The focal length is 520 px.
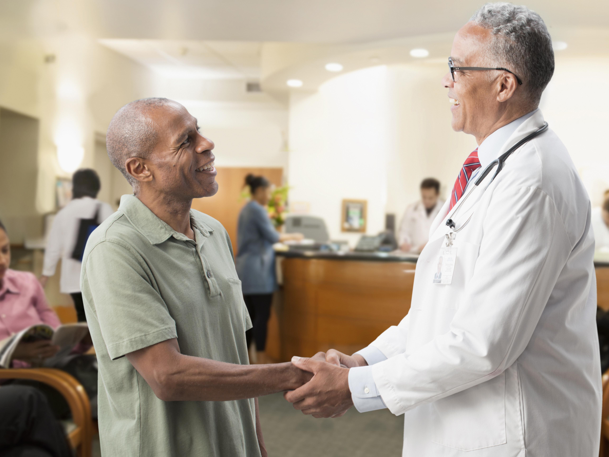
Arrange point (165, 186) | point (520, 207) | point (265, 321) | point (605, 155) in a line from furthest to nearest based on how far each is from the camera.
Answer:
point (605, 155), point (265, 321), point (165, 186), point (520, 207)

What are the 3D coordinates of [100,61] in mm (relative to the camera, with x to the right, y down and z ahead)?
(-2573, -2110, 6565)

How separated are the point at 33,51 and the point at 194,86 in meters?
5.13

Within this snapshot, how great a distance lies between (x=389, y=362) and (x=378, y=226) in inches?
264

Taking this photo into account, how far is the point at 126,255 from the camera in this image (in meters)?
1.13

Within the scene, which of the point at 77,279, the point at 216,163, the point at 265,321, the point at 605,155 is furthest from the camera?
the point at 216,163

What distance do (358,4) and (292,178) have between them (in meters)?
3.79

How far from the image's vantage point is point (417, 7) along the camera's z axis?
433cm

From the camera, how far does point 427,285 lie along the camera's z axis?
4.07 ft

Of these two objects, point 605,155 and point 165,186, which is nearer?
point 165,186

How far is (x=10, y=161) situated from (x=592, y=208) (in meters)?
6.78

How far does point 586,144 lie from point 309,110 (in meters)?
3.98

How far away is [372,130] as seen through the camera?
7853mm

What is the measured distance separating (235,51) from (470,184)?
7222mm

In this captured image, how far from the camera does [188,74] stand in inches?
372

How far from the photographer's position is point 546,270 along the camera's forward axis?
3.45ft

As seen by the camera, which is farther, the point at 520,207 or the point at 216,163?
the point at 216,163

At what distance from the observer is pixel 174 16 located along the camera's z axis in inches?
178

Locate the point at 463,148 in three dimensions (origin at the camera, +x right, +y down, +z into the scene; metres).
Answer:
(2.42, -1.22, 7.81)

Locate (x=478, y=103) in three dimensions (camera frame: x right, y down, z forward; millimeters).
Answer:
(428, -308, 1262)

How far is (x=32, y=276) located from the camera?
3164mm

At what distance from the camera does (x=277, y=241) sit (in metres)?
5.24

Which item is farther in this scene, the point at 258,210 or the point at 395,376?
the point at 258,210
